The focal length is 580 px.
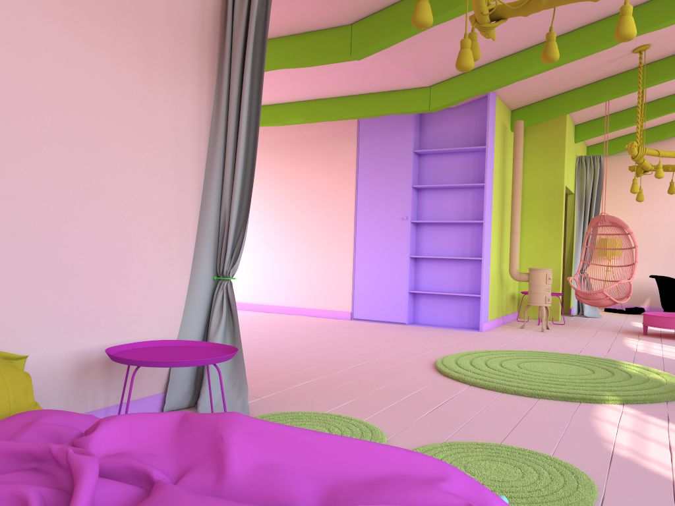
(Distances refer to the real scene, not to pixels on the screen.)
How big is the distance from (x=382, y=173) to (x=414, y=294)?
1721mm

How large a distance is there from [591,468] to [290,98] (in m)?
6.09

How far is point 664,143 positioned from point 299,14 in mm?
9085

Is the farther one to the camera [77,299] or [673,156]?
[673,156]

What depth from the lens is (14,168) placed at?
249 cm

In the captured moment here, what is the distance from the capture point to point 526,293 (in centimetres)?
854

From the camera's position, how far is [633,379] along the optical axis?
14.4 ft

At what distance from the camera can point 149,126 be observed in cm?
315

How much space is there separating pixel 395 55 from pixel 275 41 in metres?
1.23

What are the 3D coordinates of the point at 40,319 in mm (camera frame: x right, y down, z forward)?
(-1332, 267, 2622)

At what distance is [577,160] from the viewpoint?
33.5ft

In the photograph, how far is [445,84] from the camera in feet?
22.2

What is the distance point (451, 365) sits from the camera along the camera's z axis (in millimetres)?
4711

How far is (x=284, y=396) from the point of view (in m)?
3.76

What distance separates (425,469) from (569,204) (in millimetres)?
9701

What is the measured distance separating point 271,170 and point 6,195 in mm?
6556

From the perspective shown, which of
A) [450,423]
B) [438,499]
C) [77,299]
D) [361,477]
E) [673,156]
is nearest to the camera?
[438,499]

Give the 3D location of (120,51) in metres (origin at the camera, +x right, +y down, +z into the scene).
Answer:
(-1.10, -1.06, 2.96)

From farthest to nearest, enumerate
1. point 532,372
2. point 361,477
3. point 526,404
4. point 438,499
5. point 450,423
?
point 532,372, point 526,404, point 450,423, point 361,477, point 438,499

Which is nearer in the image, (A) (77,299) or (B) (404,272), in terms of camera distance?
(A) (77,299)

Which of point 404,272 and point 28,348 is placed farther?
point 404,272

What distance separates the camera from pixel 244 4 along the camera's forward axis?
347 centimetres

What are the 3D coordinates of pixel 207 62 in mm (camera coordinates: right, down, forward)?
(-783, -1194, 3531)
